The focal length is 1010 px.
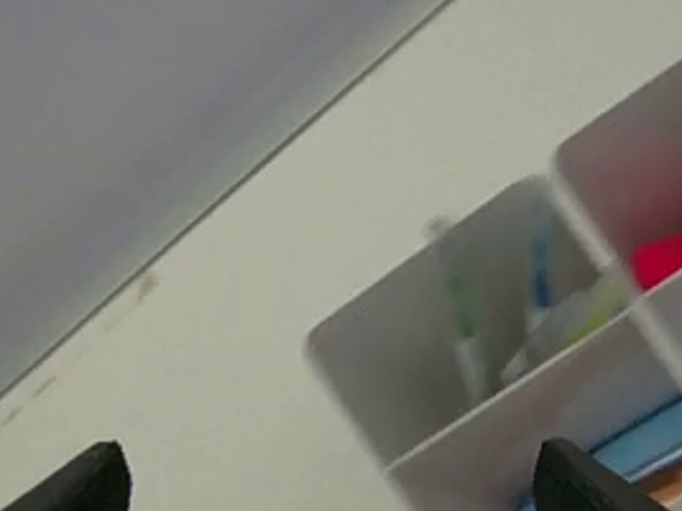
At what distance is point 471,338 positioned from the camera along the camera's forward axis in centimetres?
35.7

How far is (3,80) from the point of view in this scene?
0.480 m

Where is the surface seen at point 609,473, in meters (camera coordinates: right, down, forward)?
(0.034, 0.028, 0.128)

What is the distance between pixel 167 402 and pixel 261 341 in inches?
2.56

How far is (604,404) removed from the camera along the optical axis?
0.359 m

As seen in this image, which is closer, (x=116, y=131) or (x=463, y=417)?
(x=463, y=417)

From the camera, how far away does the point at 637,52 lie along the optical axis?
46.2 centimetres

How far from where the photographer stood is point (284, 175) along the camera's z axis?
542 millimetres

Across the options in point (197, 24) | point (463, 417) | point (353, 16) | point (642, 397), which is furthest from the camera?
point (353, 16)

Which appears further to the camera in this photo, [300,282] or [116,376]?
[116,376]

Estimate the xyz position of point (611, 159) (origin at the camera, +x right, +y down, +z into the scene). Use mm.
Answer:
(84, -30, 316)

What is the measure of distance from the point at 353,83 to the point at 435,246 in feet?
0.802

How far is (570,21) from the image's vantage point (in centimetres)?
48.4

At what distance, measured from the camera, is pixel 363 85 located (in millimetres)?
535

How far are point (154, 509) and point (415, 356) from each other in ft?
0.758

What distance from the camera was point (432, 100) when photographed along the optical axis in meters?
0.510

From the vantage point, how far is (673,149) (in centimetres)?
32.2

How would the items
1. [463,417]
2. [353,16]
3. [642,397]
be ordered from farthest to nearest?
[353,16], [642,397], [463,417]

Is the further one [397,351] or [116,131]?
[116,131]

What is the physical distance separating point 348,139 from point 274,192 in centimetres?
5.0

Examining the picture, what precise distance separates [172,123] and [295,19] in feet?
0.284

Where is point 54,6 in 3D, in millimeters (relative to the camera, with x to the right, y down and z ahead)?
(-130, -112, 462)

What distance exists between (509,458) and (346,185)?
8.23 inches
